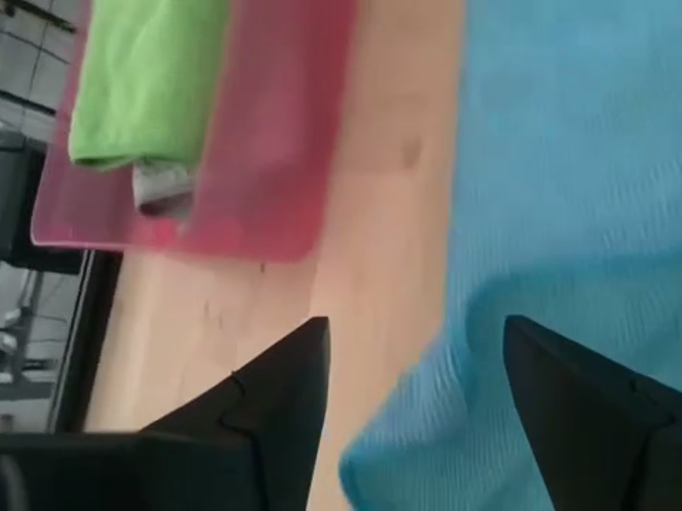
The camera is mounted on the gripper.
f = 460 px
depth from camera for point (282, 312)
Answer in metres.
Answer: Looks like 0.225 metres.
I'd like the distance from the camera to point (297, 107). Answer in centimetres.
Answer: 20.4 centimetres.
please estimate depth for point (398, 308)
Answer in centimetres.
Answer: Looks like 18.0 centimetres.
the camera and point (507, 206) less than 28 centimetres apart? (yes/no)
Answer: yes
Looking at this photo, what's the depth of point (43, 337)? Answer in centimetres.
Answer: Around 243.5 centimetres.
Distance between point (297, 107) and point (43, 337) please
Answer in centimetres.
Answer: Around 272.2 centimetres, point to point.
